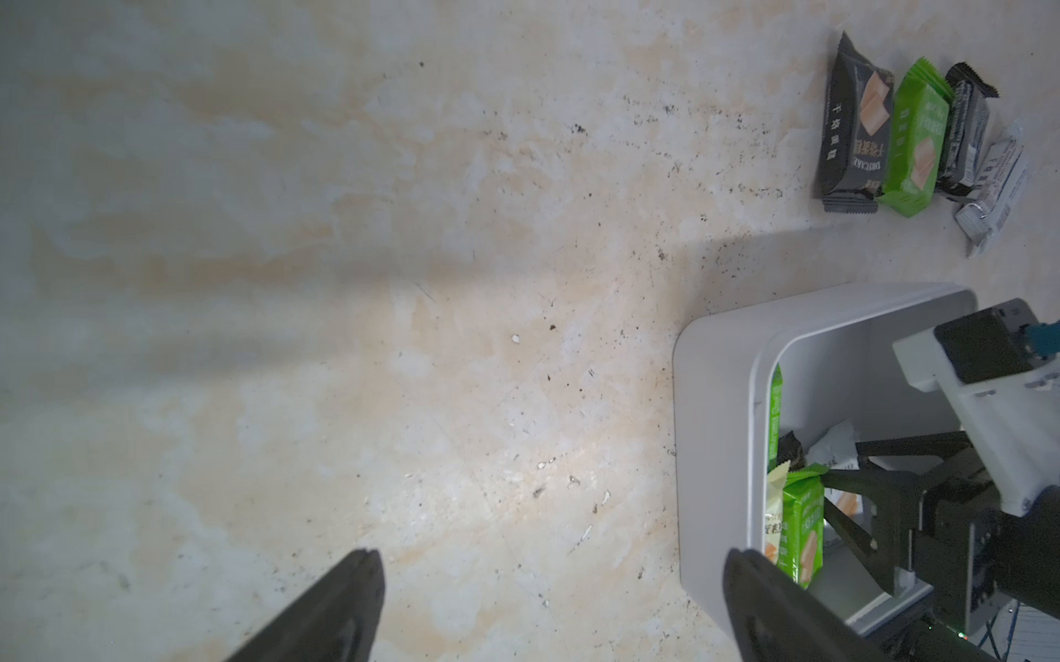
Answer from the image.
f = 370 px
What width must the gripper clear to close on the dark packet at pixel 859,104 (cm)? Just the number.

4.3

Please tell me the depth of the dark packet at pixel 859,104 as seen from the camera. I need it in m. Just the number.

0.217

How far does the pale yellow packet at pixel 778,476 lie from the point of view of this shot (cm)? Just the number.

21.8

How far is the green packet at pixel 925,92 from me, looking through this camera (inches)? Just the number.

9.4

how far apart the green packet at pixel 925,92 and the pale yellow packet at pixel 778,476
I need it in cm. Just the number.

25.0

